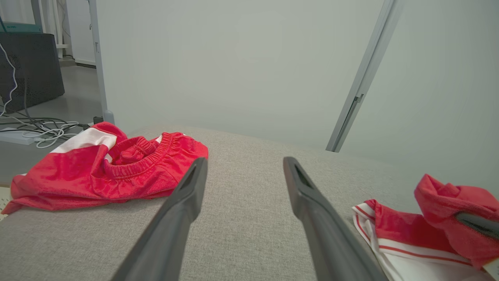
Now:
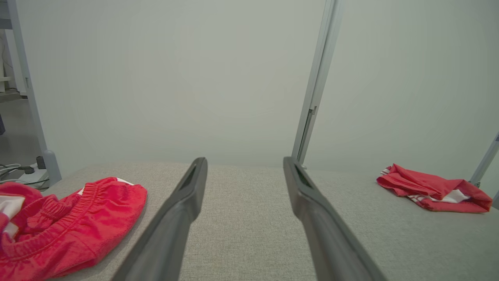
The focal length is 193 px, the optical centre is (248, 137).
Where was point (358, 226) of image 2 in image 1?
[399, 206]
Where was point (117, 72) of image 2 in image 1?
[175, 44]
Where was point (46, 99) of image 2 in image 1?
[111, 64]
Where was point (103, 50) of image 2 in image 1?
[165, 23]
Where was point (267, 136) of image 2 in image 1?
[306, 120]
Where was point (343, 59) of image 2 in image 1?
[398, 48]
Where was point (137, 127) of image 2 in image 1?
[187, 98]
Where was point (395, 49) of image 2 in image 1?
[457, 42]
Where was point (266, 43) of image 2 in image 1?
[319, 25]
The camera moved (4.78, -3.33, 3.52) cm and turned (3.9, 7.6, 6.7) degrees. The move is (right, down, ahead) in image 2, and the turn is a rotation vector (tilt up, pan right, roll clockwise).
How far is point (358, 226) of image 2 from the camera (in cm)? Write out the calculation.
Same point in image 1: (399, 206)
Lens distortion: small
Corrected for the turn = (399, 206) rotated by (-3.9, -7.6, -6.7) degrees = (371, 199)
Shift in y = 199 − 226 = -27 px
Pixels from centre = 199 − 137 = 62 px
Depth = (focal length × move down − pixels from centre × move ahead) ÷ shift = (193 × (-3.33) − 62 × 3.52) ÷ (-27) = (-642.69 − 218.24) ÷ (-27) = -860.93 ÷ (-27) = 31.9 cm
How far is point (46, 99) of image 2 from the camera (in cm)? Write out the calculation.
Same point in image 1: (111, 64)
Lens distortion: too large to triangulate
Estimated depth ≈ 62.8 cm
